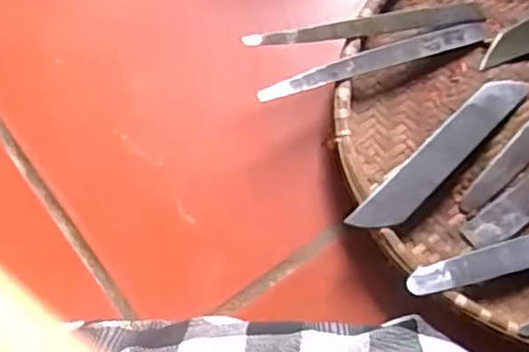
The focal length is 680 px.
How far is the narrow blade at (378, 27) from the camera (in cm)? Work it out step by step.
Opposite edges: (241, 41), (484, 10)
True size ≈ 18.3 cm
Size in pixels = √((484 - 241)² + (41 - 10)²) = 245 px
Distance from the camera = focal length · true size / size in pixels = 680 · 18.3 / 245 = 50.8 cm
